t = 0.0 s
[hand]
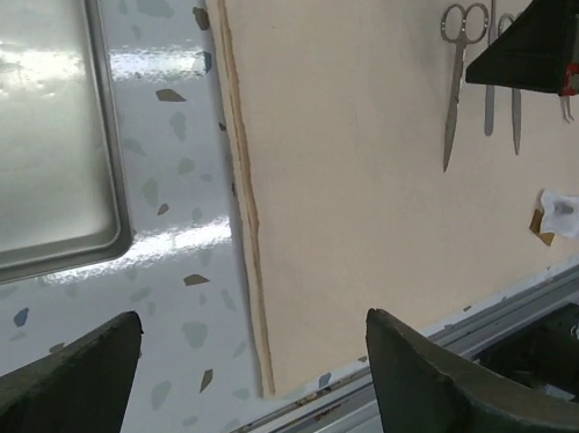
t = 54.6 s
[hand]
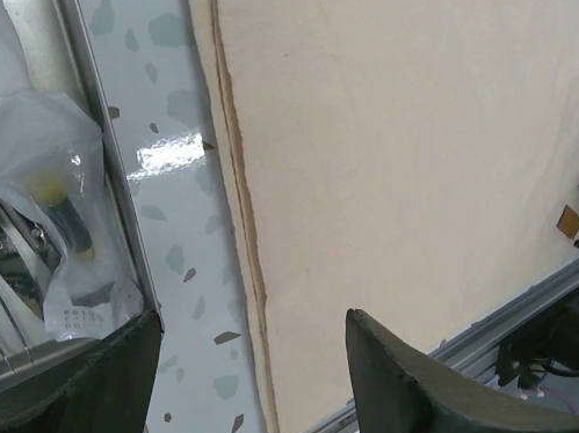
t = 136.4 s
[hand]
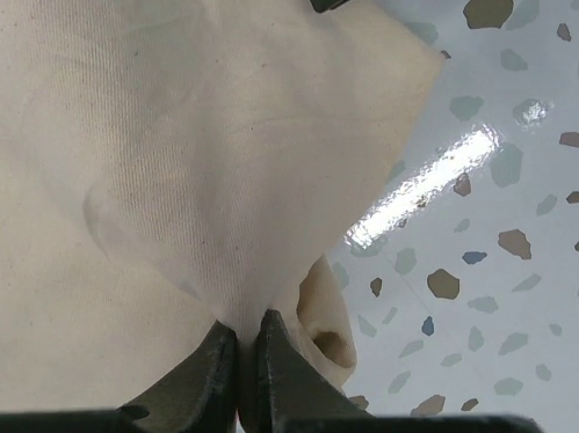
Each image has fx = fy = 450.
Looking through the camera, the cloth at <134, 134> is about 17.1 cm away.
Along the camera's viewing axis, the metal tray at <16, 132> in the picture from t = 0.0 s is 23.4 cm out.
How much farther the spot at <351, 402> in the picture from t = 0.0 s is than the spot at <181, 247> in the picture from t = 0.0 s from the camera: 11.1 cm.
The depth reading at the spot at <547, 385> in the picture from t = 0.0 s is 52.4 cm.
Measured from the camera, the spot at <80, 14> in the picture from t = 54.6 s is 17.3 cm away.
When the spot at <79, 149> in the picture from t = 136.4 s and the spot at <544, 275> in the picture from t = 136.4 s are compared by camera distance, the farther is the spot at <544, 275> in the picture from t = 136.4 s.
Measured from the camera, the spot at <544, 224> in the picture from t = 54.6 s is 45.2 cm away.
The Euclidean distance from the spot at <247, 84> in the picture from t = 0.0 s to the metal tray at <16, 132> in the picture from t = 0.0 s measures 13.7 cm.
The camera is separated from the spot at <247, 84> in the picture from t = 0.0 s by 29.4 cm.
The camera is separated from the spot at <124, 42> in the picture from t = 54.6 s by 18.5 cm.
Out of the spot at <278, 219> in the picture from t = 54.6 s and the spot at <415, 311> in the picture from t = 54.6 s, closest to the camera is the spot at <278, 219> in the picture from t = 54.6 s.
